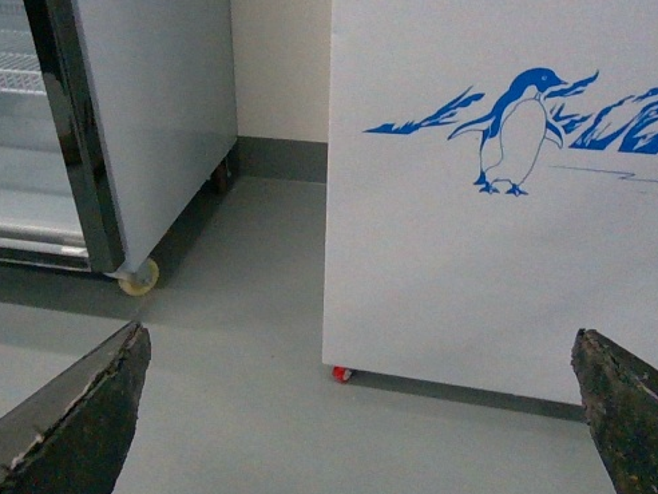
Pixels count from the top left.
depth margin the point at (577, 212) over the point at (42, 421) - 41.9 centimetres
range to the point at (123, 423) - 8.9 centimetres
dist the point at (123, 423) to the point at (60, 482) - 1.8 centimetres
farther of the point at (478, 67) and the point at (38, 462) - the point at (478, 67)
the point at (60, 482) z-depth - 7.2 centimetres
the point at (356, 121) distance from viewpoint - 47.3 centimetres
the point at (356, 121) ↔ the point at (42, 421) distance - 42.9 centimetres
